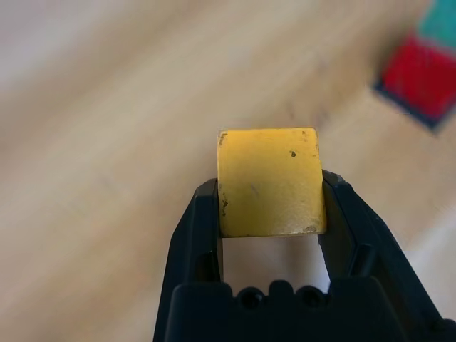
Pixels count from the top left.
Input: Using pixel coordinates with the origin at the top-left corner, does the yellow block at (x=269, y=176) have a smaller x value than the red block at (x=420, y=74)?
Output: yes
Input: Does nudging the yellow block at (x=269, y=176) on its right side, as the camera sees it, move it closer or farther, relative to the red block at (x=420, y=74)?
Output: farther
